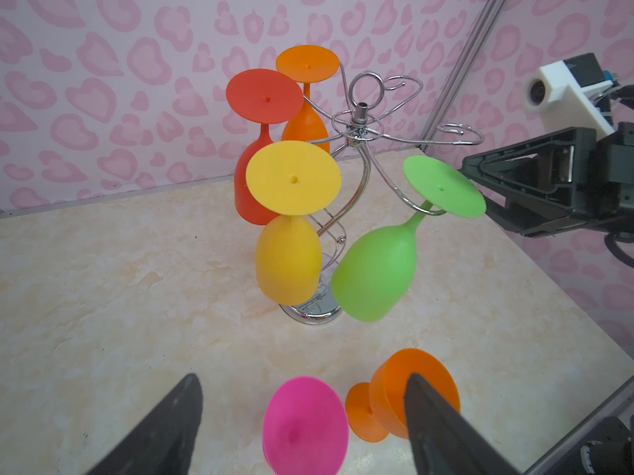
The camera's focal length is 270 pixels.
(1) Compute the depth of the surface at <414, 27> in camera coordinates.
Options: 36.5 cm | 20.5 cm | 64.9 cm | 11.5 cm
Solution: 64.9 cm
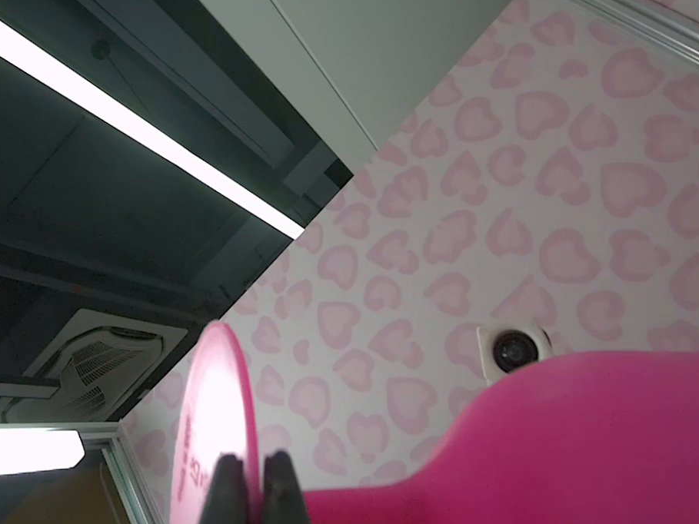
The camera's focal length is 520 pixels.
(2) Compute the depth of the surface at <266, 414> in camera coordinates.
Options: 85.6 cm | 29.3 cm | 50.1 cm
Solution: 85.6 cm
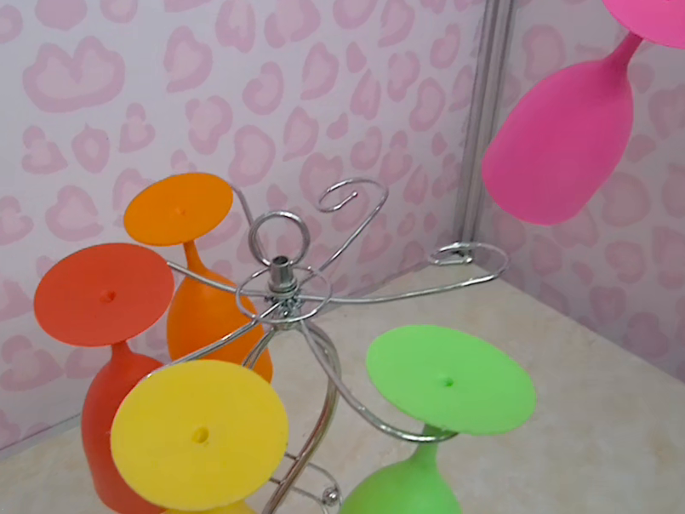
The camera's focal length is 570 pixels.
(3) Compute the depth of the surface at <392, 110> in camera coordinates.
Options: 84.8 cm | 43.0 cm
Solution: 84.8 cm
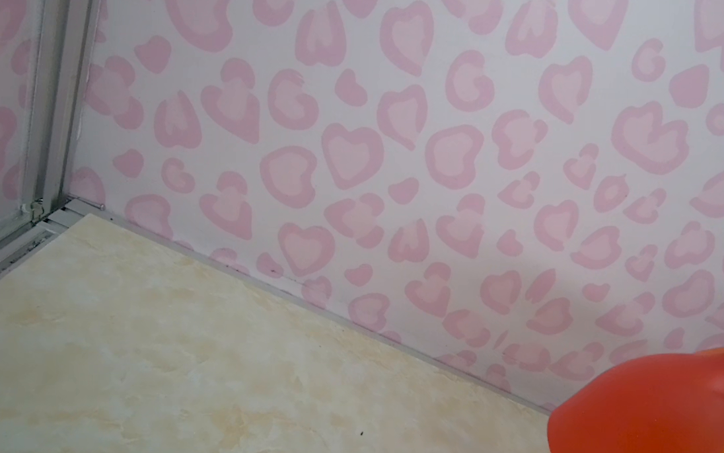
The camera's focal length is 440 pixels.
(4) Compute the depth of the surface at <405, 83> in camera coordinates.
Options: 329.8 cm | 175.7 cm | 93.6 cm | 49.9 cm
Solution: 49.9 cm
